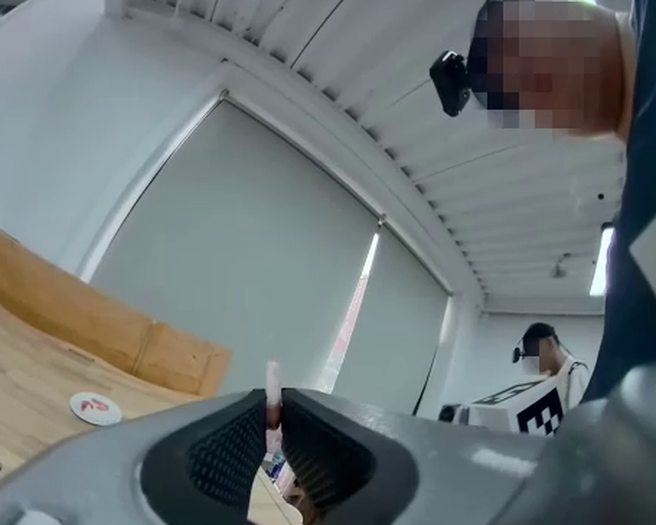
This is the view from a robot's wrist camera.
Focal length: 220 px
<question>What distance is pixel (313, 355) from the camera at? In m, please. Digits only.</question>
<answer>1.537</answer>
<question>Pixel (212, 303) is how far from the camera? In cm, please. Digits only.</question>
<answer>112.6</answer>
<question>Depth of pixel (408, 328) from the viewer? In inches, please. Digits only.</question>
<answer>92.9</answer>
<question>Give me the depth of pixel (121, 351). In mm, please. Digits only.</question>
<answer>629</answer>
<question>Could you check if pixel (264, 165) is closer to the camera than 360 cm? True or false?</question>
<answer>true</answer>
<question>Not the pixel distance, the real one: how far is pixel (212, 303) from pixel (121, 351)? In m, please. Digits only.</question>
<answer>0.560</answer>
